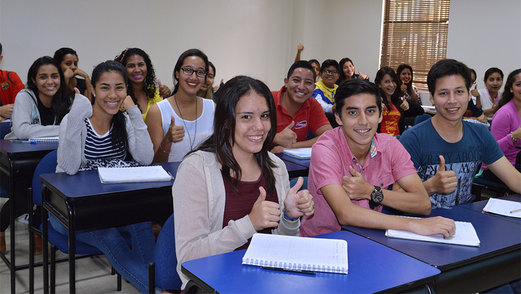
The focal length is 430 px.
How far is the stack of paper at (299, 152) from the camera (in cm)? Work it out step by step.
Edge pixels: (283, 152), (311, 151)
Real size ≈ 18.8 cm
Size in the image = sqrt((311 - 283)^2 + (152 - 151)^2) = 28 px
Distance = focal length * real size / size in the image = 430 * 18.8 / 28 = 288.7 cm
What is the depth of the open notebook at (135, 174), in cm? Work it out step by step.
Edge pixels: (98, 176), (169, 173)
Real size ≈ 34.6 cm
Size in the image = sqrt((169 - 98)^2 + (176 - 173)^2) = 71 px
Distance = focal length * real size / size in the image = 430 * 34.6 / 71 = 209.5 cm
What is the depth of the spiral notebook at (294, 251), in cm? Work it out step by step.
Edge pixels: (246, 250), (347, 258)
Real size ≈ 28.4 cm
Size in the image = sqrt((347 - 246)^2 + (258 - 250)^2) = 101 px
Distance = focal length * real size / size in the image = 430 * 28.4 / 101 = 120.9 cm
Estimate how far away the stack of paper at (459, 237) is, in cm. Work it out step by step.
Edge pixels: (385, 230), (479, 240)
Real size ≈ 31.3 cm
Size in the image = sqrt((479 - 385)^2 + (240 - 230)^2) = 95 px
Distance = focal length * real size / size in the image = 430 * 31.3 / 95 = 141.7 cm
